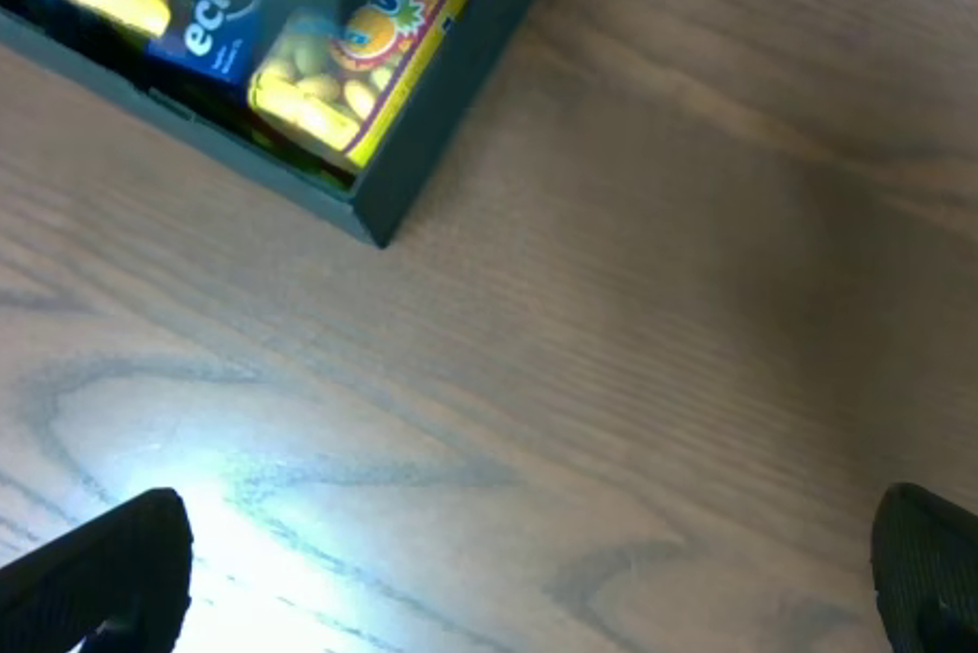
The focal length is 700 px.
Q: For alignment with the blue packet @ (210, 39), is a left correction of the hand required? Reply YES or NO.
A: YES
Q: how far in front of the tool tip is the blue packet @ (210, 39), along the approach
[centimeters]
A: roughly 19.5 centimeters
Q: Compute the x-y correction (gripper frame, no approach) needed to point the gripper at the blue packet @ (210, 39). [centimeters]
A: left by 11.5 centimeters and up by 4.7 centimeters
